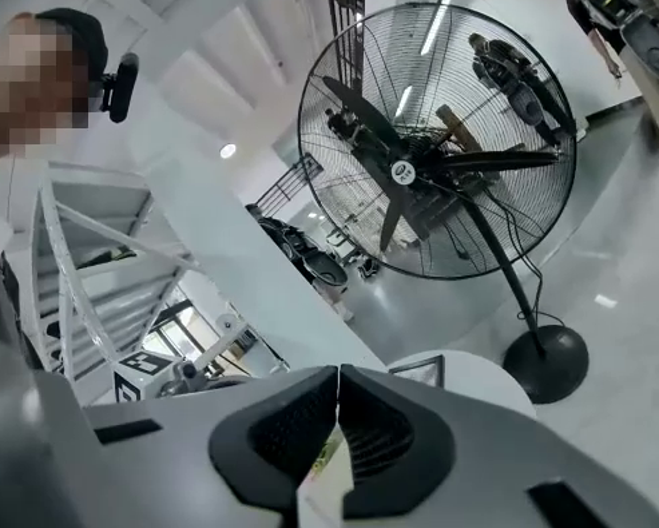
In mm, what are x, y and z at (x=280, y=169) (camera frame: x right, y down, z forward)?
(-1572, -2969, 5977)

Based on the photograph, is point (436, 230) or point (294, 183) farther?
point (294, 183)

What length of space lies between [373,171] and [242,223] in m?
0.549

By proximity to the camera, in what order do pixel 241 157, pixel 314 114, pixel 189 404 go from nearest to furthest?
pixel 189 404
pixel 314 114
pixel 241 157

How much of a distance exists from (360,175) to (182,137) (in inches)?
33.58

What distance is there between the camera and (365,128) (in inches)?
18.99

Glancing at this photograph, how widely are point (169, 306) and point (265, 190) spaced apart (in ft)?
15.129

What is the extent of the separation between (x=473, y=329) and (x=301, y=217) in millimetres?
5747

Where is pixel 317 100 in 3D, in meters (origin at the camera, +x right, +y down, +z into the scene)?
(-0.042, -0.474, 0.499)

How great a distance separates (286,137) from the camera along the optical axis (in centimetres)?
557.7

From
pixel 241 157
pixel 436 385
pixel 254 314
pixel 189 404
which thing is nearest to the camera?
pixel 189 404

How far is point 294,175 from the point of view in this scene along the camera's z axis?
608.7 cm

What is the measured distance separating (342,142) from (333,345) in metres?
0.754

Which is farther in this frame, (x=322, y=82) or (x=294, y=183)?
(x=294, y=183)

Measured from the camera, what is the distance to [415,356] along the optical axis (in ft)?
1.493

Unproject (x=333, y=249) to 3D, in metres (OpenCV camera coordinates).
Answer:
(0.106, -0.398, 5.431)

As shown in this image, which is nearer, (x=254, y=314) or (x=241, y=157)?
(x=254, y=314)

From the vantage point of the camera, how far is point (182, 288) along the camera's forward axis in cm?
566.7

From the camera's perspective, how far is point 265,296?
29.82 inches

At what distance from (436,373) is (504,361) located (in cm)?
77.3

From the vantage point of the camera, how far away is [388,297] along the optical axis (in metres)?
2.573

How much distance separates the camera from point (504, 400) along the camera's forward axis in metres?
0.214

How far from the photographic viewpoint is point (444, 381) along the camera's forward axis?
0.336 meters
